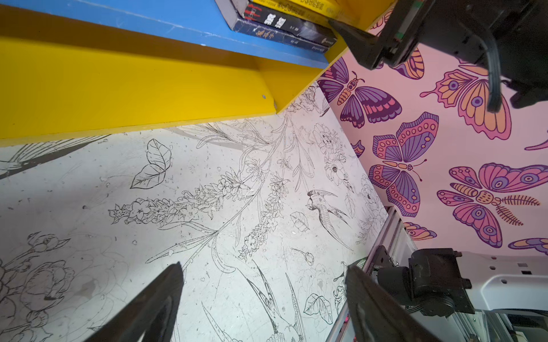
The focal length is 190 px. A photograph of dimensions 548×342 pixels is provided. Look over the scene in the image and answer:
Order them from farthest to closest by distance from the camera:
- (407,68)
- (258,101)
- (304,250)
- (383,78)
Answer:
(383,78)
(407,68)
(258,101)
(304,250)

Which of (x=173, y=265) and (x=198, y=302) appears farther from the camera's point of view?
(x=198, y=302)

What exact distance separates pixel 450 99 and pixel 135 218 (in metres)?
0.70

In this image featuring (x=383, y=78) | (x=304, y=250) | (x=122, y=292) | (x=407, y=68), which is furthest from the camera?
(x=383, y=78)

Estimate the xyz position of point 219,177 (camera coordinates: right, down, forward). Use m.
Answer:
(-0.064, 0.014, 0.286)

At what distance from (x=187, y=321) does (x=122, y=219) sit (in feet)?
0.39

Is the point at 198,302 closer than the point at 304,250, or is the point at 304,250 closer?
the point at 198,302

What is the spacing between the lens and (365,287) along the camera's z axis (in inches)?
3.02

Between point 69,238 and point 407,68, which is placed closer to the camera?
point 69,238

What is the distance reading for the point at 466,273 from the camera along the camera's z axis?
288mm

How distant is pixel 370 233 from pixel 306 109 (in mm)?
341

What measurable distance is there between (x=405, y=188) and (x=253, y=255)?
56.3cm

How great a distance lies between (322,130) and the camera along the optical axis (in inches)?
21.23

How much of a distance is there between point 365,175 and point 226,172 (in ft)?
1.57

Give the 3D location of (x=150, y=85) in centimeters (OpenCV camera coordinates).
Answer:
(-15.3, -10.4, 26.2)

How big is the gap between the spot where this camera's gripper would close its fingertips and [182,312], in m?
0.16

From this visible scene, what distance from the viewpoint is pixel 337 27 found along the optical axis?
0.24 metres

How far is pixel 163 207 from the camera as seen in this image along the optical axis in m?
0.23

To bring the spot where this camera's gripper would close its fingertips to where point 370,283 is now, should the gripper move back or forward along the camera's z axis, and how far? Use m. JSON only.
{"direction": "back", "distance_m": 0.018}

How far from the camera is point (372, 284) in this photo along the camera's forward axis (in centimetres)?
7.6

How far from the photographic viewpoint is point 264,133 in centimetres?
38.4

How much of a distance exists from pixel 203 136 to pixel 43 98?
6.50 inches

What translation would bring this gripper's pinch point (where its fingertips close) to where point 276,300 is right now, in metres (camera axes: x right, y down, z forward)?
(0.020, 0.122, 0.172)

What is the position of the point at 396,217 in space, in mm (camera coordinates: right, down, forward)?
(424, 150, 610)

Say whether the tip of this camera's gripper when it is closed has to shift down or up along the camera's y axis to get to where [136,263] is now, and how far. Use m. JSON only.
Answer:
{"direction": "down", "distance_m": 0.039}

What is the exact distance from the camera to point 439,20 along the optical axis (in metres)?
0.17

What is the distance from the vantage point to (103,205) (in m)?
0.19
